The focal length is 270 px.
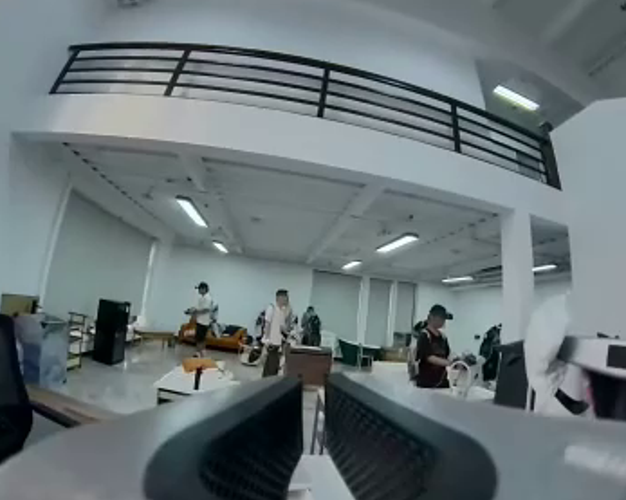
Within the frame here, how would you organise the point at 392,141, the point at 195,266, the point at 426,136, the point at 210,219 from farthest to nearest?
1. the point at 195,266
2. the point at 210,219
3. the point at 426,136
4. the point at 392,141

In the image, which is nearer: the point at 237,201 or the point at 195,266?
the point at 237,201

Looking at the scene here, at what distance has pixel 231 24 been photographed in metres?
2.542

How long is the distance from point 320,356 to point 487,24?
5820mm

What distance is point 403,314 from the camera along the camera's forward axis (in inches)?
237.88

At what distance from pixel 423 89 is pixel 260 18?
209.4 cm

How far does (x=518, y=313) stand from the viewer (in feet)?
7.350

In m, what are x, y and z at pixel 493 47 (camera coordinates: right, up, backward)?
(2.537, 2.777, -2.826)

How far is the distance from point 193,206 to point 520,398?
3898 millimetres

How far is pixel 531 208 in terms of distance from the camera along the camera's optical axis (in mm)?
2406

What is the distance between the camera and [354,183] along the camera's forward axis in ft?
9.161

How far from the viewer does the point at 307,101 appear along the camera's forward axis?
238.1 centimetres

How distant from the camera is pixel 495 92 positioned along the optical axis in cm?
414.3

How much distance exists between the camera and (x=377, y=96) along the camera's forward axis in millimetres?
2562

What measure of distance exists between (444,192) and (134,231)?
5.522 meters

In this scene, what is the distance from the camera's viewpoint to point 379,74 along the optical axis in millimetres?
2542

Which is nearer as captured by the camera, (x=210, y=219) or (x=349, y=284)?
(x=210, y=219)

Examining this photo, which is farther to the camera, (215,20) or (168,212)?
(168,212)

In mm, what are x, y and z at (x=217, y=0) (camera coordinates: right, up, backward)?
(-1203, 3164, -2571)

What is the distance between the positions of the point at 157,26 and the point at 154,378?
479.5cm

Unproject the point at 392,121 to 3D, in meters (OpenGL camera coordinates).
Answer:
(0.804, 1.282, -2.512)

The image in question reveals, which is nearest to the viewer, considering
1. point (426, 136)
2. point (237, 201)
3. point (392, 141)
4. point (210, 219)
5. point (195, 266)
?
point (392, 141)

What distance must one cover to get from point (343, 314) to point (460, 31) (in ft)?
18.976
